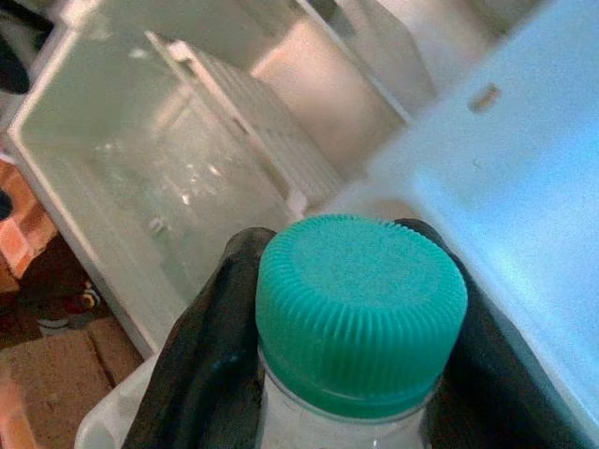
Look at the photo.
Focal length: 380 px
> Estimate how far pixel <146, 203> lies from the ribbed cap at <360, 304> in the physical scene.
57 cm
> Distance between pixel <44, 397> and pixel <29, 250> please
25 cm
> Which one is less deep in the scene, pixel <184, 53> or the ribbed cap at <360, 304>?
The ribbed cap at <360, 304>
> Next: pixel <318, 427> or pixel <185, 186>, which is closer to the camera?
Pixel <318, 427>
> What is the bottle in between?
The dark gripper fingers
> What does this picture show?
A capped bottle is held between dark gripper fingers, with pale compartments and a light blue surface behind it and brown items at the lower left.
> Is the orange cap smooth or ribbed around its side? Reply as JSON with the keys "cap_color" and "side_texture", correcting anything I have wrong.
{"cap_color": "green, not orange", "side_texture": "ribbed"}
